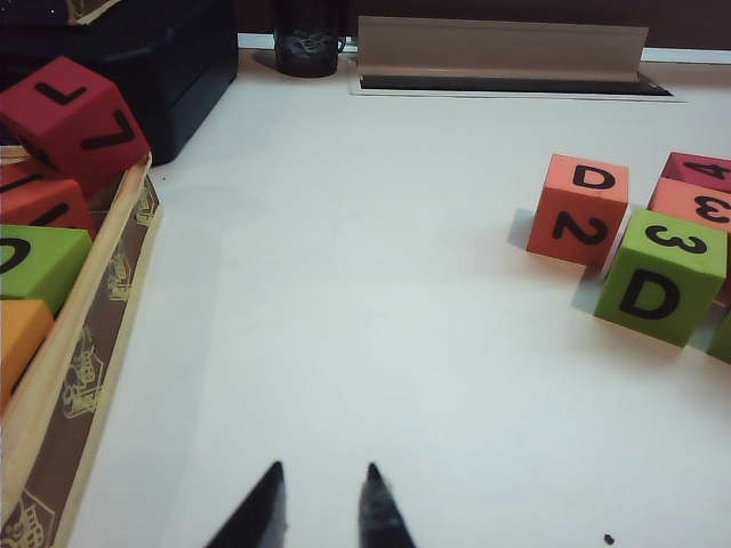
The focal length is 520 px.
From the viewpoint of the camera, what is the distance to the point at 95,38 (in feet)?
1.245

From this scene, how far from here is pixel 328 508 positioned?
0.207 meters

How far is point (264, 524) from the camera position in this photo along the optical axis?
3.10 inches

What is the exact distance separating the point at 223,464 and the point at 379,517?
159 mm

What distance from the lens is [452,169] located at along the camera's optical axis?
0.445m

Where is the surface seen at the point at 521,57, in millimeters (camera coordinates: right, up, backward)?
(186, 278, -664)

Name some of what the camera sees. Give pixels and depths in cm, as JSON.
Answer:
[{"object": "cardboard tray", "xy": [81, 341], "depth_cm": 21.8}]

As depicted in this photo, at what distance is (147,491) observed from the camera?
20.9cm

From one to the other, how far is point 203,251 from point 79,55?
16.3 centimetres

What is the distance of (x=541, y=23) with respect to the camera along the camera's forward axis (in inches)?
25.37

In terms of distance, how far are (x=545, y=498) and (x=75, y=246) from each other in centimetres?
23.7

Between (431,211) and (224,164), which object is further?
(224,164)

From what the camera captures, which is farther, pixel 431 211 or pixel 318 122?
pixel 318 122

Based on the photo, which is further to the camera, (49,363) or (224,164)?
(224,164)

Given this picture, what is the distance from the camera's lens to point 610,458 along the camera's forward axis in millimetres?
232

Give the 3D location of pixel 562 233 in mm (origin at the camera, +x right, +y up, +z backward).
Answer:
(122, 27, -339)

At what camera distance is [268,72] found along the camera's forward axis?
2.008 feet

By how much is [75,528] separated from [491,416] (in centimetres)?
17.8
